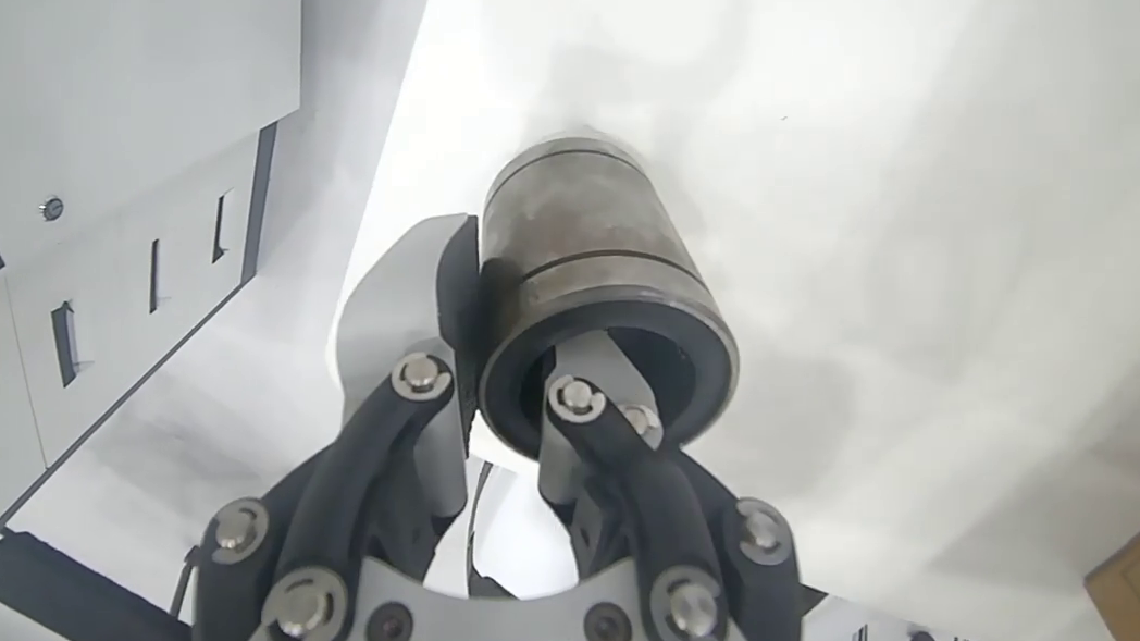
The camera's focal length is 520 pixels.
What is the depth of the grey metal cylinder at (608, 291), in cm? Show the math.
Real span ≈ 4.8 cm
Endpoints: (478, 302), (705, 284)
Span in pixels = √((705 − 478)² + (302 − 284)²) = 228 px
Depth = focal length × real span ÷ span in pixels = 520 × 4.8 ÷ 228 = 10.9 cm
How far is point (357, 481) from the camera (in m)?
0.076
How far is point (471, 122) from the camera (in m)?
0.160
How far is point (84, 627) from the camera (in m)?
0.959
